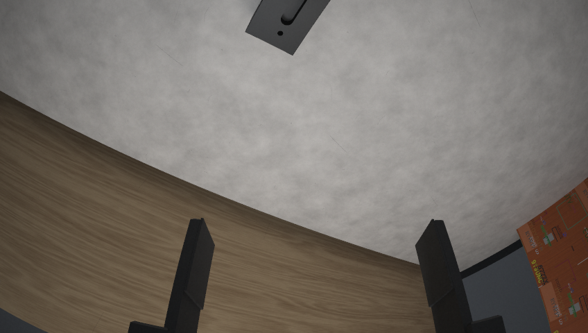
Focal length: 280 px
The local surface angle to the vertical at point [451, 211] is 90 degrees.
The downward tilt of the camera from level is 44 degrees.
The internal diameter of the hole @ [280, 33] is 0.7 cm.
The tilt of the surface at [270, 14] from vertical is 90 degrees.
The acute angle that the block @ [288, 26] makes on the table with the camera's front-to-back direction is 30 degrees.
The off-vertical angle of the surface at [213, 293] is 0 degrees.
